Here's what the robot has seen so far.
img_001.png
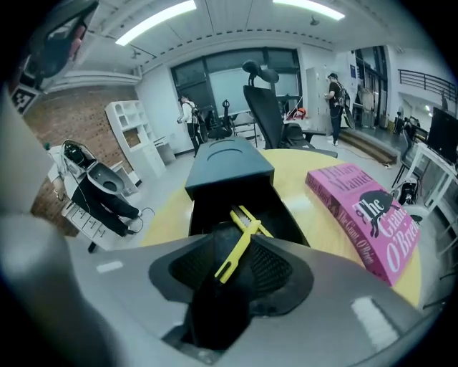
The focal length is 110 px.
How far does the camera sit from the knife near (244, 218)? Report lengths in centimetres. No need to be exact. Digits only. 16
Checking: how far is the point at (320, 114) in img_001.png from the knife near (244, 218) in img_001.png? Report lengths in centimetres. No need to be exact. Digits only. 339
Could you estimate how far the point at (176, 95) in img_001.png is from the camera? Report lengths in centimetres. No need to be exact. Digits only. 229
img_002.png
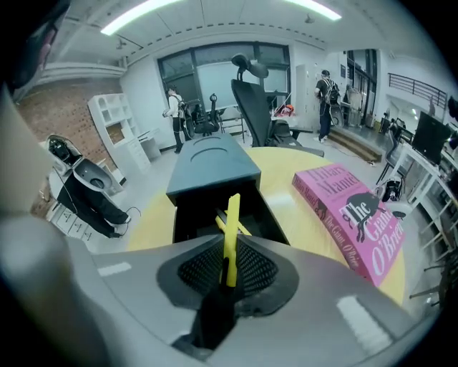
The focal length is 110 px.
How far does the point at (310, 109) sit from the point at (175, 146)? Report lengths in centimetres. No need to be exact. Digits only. 391
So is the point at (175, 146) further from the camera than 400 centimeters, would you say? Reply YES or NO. NO
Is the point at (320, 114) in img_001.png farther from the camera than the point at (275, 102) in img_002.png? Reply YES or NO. NO
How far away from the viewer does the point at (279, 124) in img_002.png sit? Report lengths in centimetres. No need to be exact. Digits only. 77
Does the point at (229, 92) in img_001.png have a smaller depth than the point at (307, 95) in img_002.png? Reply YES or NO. NO
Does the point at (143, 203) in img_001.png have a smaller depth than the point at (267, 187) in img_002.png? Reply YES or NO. NO
